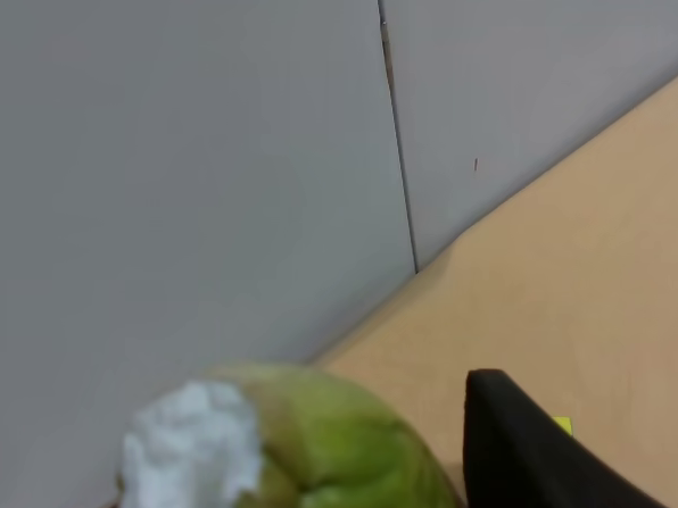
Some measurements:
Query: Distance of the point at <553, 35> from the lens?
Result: approx. 51.0 centimetres
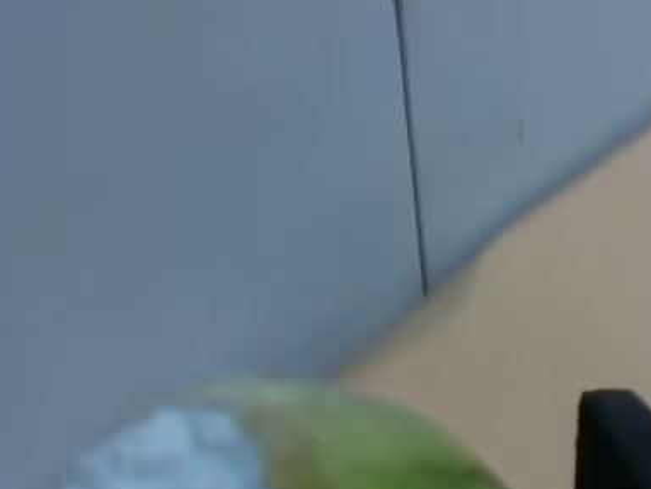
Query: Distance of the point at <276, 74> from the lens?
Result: approx. 39.3 centimetres
